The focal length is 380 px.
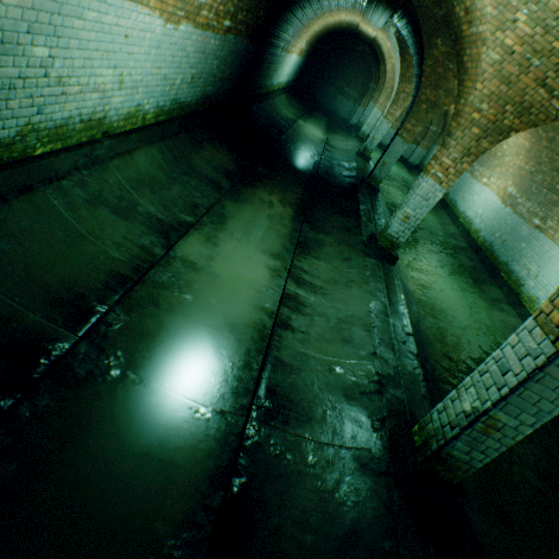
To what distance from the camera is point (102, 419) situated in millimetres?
3107

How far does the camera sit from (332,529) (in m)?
2.97

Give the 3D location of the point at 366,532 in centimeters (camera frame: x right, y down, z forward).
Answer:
(69, 200, 295)

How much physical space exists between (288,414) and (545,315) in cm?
246

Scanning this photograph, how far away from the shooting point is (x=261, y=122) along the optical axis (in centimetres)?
1304

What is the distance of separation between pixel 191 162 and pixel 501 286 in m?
9.43

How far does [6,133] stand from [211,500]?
363 cm

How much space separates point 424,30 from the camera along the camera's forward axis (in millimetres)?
8837

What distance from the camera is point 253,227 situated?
23.2ft

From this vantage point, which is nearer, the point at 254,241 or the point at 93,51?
the point at 93,51

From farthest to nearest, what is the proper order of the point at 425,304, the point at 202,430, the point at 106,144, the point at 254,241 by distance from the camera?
the point at 425,304, the point at 254,241, the point at 106,144, the point at 202,430

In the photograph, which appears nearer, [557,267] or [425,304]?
[425,304]

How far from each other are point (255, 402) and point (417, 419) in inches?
73.9

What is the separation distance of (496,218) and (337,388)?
11935 mm

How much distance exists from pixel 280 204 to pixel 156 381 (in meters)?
5.80

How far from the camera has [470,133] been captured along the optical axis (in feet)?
20.5

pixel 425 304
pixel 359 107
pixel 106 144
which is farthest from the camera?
pixel 359 107

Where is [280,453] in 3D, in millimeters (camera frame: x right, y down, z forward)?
(21, 1577, 3431)

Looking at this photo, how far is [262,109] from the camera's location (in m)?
14.1

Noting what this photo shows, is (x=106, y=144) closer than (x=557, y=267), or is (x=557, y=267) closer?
(x=106, y=144)

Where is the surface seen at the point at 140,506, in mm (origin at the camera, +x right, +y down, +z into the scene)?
(-967, 1600, 2757)

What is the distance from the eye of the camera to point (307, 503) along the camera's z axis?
3125 millimetres

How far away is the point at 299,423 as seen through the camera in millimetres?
3779
